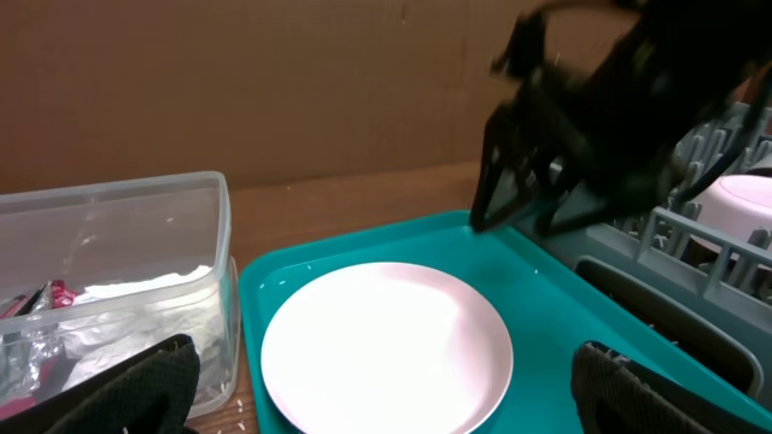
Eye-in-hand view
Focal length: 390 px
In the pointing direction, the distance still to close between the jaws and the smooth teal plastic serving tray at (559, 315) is 20.3 centimeters.
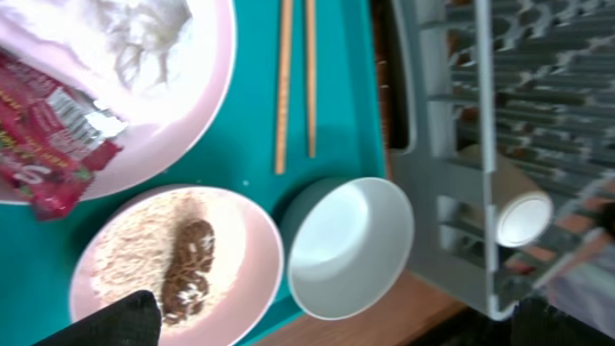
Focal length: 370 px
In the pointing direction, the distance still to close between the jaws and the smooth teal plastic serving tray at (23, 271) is 9.6 centimeters.
